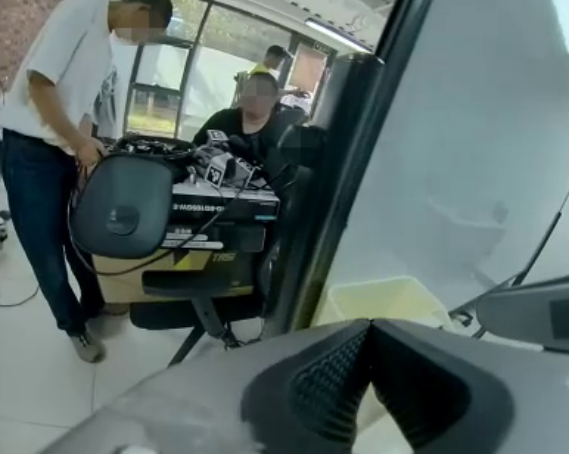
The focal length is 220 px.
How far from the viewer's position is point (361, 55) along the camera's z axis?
0.311ft

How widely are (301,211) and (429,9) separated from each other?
6.42 inches

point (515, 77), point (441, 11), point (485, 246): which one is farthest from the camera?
point (485, 246)

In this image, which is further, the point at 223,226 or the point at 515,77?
the point at 223,226

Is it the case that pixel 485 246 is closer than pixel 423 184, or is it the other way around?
pixel 423 184

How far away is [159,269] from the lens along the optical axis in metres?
0.662

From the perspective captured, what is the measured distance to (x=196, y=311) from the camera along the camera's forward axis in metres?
0.754

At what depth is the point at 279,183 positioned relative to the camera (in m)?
0.869

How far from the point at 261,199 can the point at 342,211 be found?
24.45 inches

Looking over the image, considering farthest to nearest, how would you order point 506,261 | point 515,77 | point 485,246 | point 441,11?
point 506,261, point 485,246, point 515,77, point 441,11

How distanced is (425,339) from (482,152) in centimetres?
22.7

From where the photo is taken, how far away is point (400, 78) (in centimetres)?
10.8

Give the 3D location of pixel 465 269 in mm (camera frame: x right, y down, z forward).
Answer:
(306, 85, 302)

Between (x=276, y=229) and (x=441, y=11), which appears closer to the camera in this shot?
(x=441, y=11)

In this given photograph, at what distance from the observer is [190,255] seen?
0.700m

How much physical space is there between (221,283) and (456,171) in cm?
70.3

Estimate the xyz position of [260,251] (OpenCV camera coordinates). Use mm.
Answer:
(-86, 85, 811)

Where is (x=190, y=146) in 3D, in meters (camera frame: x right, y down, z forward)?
(-0.338, -0.269, 0.771)

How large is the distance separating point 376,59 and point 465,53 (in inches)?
3.92

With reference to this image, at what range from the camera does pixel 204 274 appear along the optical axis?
72.6 centimetres

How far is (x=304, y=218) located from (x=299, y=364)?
0.303 feet

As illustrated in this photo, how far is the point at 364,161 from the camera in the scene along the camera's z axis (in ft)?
0.447

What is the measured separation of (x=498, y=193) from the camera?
0.225 metres
